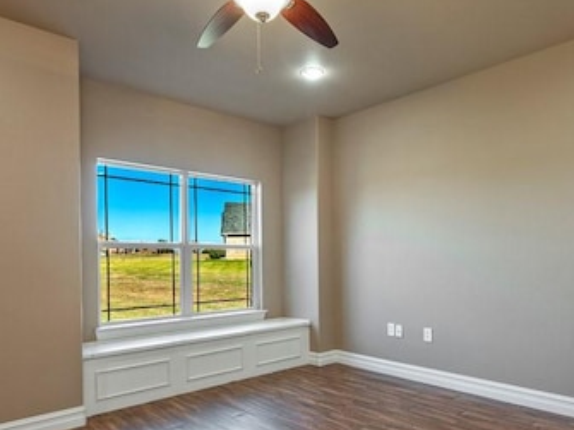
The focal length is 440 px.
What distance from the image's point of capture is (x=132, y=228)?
13.6 feet

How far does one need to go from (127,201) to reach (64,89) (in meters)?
1.19

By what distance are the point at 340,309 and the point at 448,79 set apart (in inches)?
100

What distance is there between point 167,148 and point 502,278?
3.27m

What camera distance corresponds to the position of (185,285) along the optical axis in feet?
14.6

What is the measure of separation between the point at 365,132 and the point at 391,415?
282 centimetres

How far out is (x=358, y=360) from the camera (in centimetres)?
453

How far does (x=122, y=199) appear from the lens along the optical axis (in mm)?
4141

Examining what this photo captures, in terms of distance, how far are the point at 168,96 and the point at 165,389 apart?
271 centimetres

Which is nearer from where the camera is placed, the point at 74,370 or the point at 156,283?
the point at 74,370

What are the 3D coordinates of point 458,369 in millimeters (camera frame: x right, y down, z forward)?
(1524, 1381, 3692)

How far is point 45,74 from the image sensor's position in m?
3.18

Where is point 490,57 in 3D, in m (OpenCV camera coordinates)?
(1.60, -1.20, 3.53)

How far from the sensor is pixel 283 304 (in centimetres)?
511

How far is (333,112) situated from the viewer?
15.7 feet

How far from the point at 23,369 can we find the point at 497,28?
3.93 metres

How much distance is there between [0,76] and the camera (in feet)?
9.89

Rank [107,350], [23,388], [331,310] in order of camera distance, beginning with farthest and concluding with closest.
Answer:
[331,310]
[107,350]
[23,388]

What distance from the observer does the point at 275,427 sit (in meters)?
2.94

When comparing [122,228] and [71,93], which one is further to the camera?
[122,228]

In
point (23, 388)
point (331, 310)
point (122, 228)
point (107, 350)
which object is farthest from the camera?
point (331, 310)

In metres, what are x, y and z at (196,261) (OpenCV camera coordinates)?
(-0.94, 0.51, 4.55)

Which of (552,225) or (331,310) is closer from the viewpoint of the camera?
(552,225)
